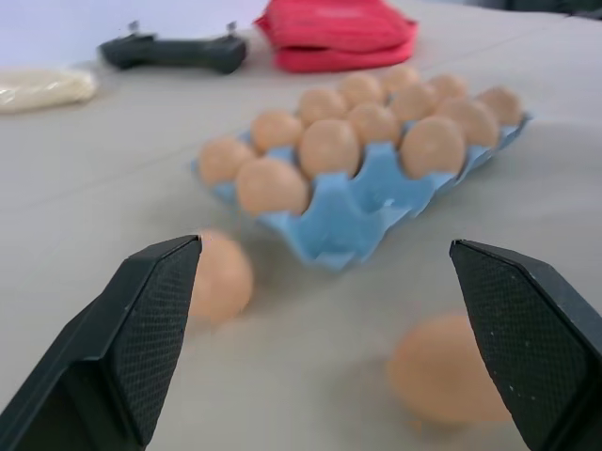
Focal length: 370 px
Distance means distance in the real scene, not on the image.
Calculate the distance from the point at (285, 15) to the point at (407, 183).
I get 39.3 cm.
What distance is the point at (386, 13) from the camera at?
That's 53.0 cm.
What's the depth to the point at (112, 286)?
Somewhere near 6.8 cm.
